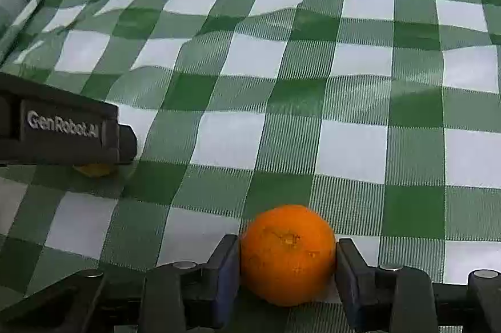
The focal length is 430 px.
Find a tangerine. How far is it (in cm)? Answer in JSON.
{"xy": [287, 247], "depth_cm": 13.2}
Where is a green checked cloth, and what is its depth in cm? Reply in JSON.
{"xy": [443, 8], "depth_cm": 25.5}
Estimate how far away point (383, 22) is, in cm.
24.9
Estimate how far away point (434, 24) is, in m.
0.245
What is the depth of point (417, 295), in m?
0.083
